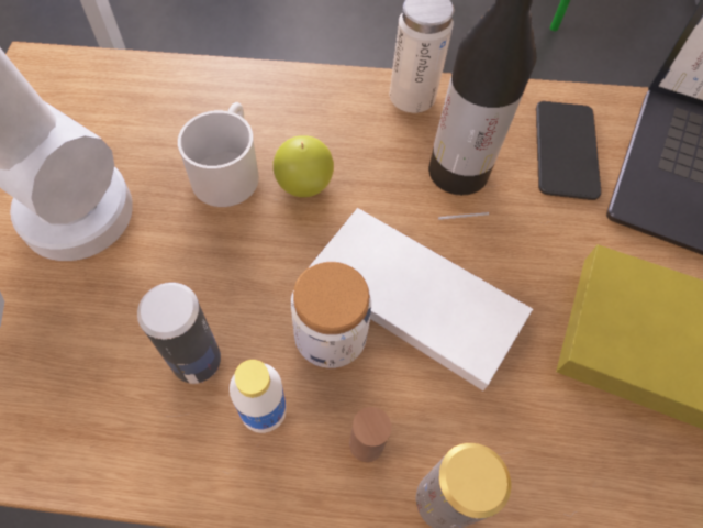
the surface at (191, 344) range from camera: 51 cm
depth reading for the box seen at (430, 298): 63 cm
the can seen at (464, 487) camera distance: 43 cm
nearer item, the surface at (78, 243) vs the phone seen at (567, 151): the surface at (78, 243)
dist the can seen at (464, 487) to the phone seen at (567, 151): 48 cm
measured depth of the surface at (681, 4): 210 cm
distance the surface at (644, 254) to the box seen at (430, 298): 27 cm
the surface at (406, 96)/the surface at (359, 264) closer to camera: the surface at (359, 264)
